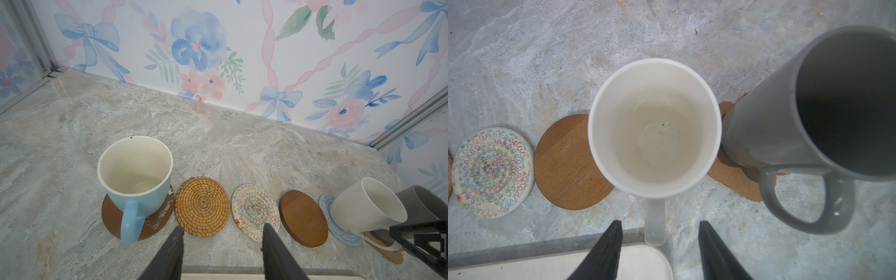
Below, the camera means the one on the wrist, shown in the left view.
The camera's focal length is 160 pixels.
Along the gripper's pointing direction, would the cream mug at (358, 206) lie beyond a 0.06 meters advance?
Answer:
Yep.
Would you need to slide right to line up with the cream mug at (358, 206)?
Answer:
Yep.
